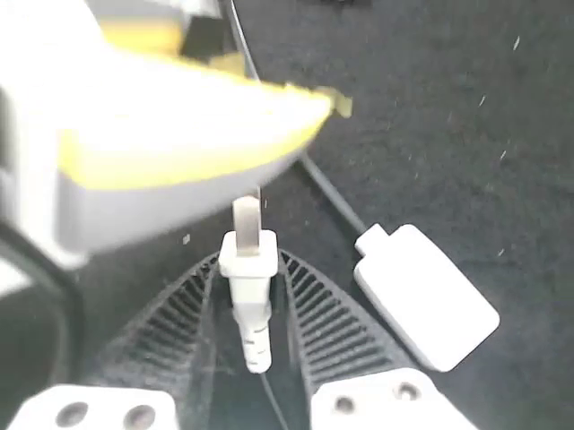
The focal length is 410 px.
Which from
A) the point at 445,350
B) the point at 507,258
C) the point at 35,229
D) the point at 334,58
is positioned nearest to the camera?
the point at 35,229

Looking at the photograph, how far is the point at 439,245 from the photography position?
0.177m

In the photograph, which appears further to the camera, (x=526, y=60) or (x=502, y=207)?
(x=526, y=60)

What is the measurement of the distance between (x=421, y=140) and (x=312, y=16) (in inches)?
3.27

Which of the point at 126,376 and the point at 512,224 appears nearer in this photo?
the point at 126,376

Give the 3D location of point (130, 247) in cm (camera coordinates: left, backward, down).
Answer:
(6.3, -17.0, 1.6)

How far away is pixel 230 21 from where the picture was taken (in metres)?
0.201

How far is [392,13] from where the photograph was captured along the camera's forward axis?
0.686ft

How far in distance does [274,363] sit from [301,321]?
7.2 centimetres

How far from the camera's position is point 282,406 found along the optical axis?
156 millimetres

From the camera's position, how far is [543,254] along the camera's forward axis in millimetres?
179

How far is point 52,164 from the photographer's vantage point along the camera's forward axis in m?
0.063

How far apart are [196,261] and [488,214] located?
0.130m

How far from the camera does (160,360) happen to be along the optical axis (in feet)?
0.277

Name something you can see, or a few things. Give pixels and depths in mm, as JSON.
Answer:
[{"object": "white outlet socket", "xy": [428, 296], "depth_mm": 150}, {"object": "white two-prong plug", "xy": [247, 268], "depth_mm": 115}]

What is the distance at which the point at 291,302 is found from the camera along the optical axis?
10.5 centimetres

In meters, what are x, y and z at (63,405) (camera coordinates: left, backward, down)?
(0.038, -0.071, 0.034)

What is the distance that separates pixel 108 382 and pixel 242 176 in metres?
0.047
